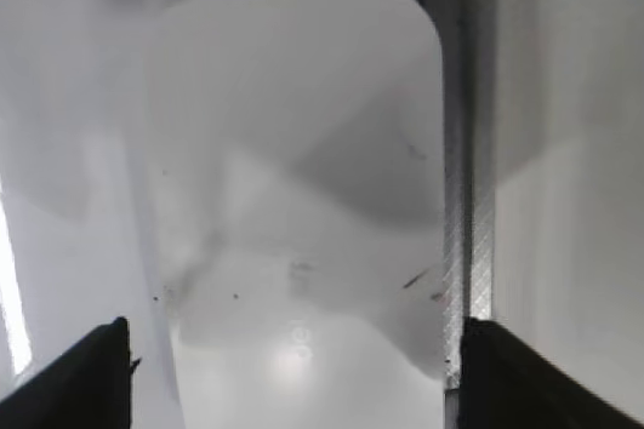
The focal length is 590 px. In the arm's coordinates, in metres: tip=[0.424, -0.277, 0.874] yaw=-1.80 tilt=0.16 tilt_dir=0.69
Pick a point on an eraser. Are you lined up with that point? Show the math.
Eraser: at (302, 270)
Where the gripper would land: (301, 316)
Gap right in the picture ~ -0.001 m
Gap up in the picture ~ 0.011 m
Picture right, in the arm's axes = (cos(yaw), sin(yaw)) = (cos(-1.80), sin(-1.80)) = (-0.227, -0.974)
Picture up, in the arm's axes = (-sin(yaw), cos(yaw)) = (0.974, -0.227)
Move = gap right * picture right + gap up * picture up = -0.001 * (-0.227, -0.974) + 0.011 * (0.974, -0.227) = (0.011, -0.002) m
New position = tip + move = (0.424, -0.277) + (0.011, -0.002) = (0.435, -0.279) m
Length of the move = sqrt(0.011**2 + (-0.002)**2) = 0.011 m
Lined up (within 0.02 m)? 0.011 < 0.02, so yes
